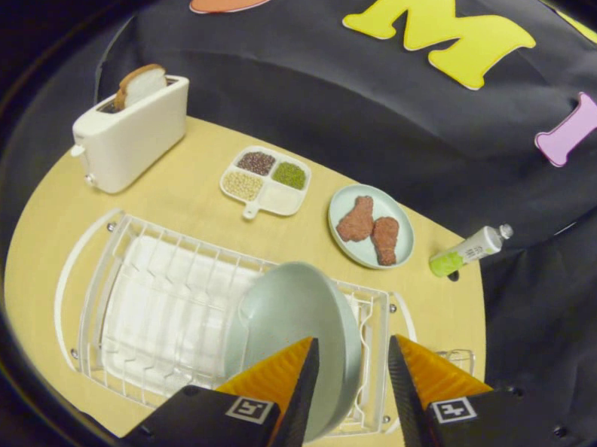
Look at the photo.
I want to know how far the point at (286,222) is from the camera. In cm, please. 43.7 cm
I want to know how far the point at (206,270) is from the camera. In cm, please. 32.6 cm
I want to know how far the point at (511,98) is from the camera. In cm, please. 31.1 cm
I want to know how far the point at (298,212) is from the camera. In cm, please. 46.1 cm
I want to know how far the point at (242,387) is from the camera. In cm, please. 8.1 cm
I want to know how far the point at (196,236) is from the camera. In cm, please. 35.5 cm
